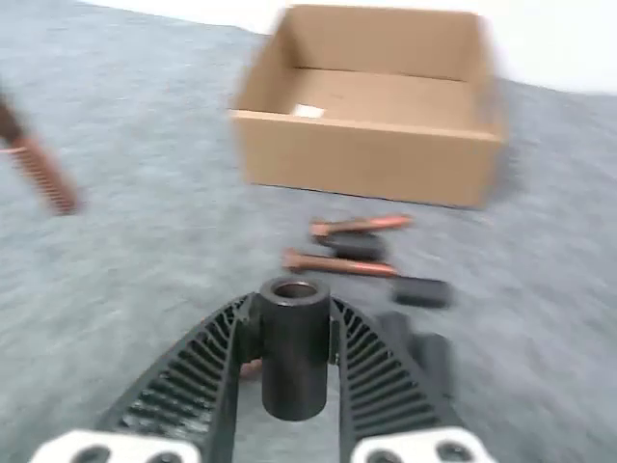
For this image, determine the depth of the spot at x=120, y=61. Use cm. Maybe 49.2 centimetres.
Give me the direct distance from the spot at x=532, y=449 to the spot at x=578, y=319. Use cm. Just about 9.1 centimetres.
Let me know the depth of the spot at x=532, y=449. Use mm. I'd estimate 231 millimetres.
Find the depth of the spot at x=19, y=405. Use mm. The spot at x=19, y=405 sits about 249 millimetres away.
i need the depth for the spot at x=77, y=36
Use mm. About 534 millimetres.
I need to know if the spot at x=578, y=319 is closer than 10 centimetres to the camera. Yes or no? no
